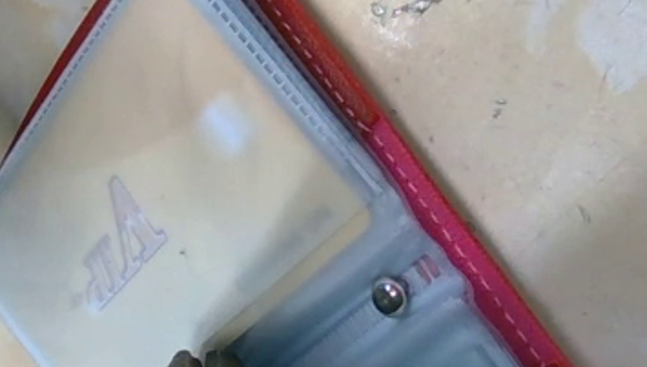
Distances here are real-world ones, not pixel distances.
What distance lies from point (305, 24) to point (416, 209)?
0.115 ft

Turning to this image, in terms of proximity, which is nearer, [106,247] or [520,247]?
[520,247]

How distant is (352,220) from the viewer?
123 millimetres

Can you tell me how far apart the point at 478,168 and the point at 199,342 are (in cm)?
6.1

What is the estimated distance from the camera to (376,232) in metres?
0.122

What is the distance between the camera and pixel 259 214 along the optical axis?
13.0 centimetres

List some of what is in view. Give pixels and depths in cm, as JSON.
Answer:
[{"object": "little metal snap", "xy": [389, 296], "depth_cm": 12.3}, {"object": "pale card", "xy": [161, 227], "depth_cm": 14.1}]

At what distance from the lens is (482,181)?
12.0cm

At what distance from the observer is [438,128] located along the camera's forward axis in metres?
0.123

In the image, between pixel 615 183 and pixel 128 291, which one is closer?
pixel 615 183

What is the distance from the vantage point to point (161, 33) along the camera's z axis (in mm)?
131

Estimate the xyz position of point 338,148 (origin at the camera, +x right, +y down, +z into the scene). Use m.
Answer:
(0.002, -0.005, 0.122)

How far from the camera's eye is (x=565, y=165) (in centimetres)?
11.3

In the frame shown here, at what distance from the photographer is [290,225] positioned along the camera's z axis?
128 mm

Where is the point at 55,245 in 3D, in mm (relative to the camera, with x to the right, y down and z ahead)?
(-55, 13, 156)

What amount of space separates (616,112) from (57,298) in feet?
0.367

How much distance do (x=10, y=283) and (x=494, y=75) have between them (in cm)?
11.1
